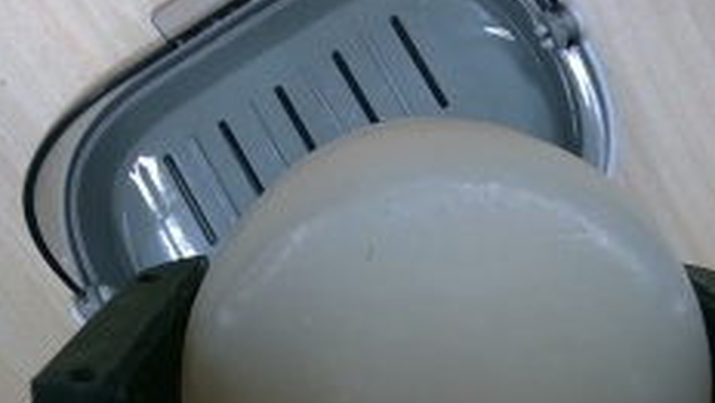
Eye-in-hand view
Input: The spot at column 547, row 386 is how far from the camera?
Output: Approx. 74 mm
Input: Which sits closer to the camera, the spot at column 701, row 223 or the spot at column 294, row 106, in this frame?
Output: The spot at column 294, row 106
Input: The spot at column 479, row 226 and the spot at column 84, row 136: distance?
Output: Approx. 118 mm
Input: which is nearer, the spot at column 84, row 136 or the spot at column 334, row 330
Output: The spot at column 334, row 330
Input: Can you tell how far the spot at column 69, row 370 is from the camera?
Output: Approx. 67 mm
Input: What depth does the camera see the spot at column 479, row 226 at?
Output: Approx. 71 mm
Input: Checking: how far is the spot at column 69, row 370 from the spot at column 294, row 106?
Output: Approx. 115 mm
